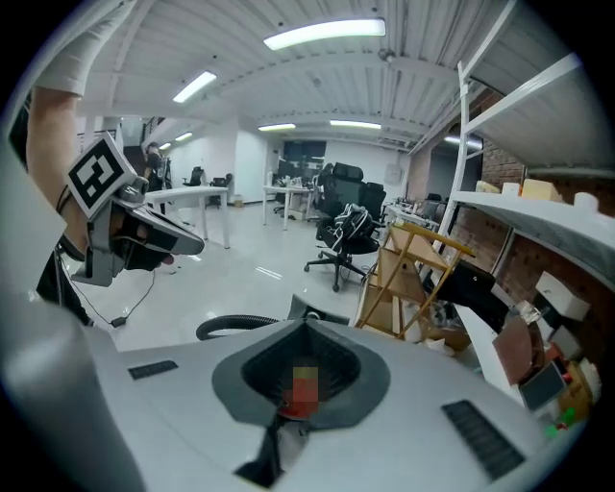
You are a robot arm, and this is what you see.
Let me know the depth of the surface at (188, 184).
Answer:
It's about 384.4cm away.
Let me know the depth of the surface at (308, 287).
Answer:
It's about 129.5cm away.
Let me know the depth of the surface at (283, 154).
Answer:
It's about 504.0cm away.
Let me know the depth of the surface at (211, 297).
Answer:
It's about 100.0cm away.
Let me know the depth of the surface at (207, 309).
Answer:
It's about 88.5cm away.
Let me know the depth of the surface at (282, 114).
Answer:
It's about 321.0cm away.
